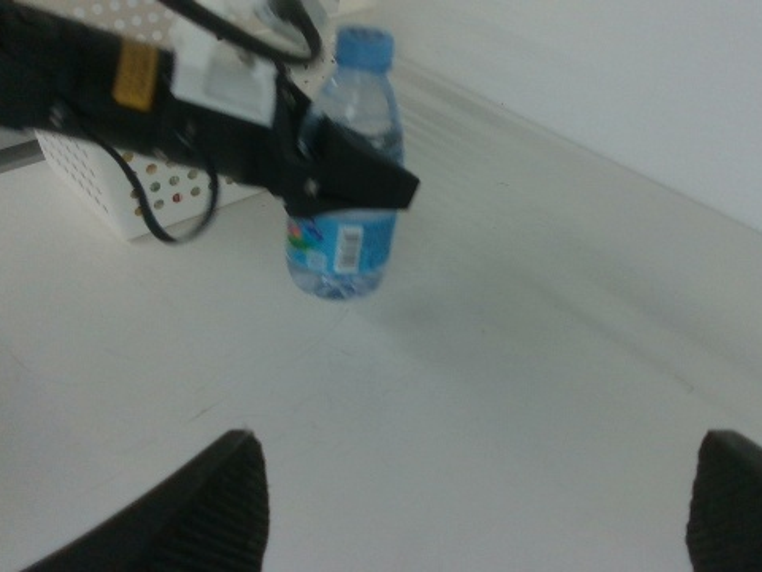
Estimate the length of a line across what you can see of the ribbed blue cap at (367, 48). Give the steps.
True size ≈ 2.8 cm
Endpoints: (337, 43), (392, 53)
Apparent size = √((392 − 337)² + (53 − 43)²) = 56 px
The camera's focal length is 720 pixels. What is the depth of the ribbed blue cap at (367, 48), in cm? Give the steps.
Depth = focal length × true size / apparent size = 720 × 2.8 / 56 = 36.0 cm
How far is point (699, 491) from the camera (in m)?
0.12
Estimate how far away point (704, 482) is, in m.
0.11
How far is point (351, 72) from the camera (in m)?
0.37
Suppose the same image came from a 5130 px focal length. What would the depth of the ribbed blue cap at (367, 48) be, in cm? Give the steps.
Depth = focal length × true size / apparent size = 5130 × 2.8 / 56 = 256.5 cm
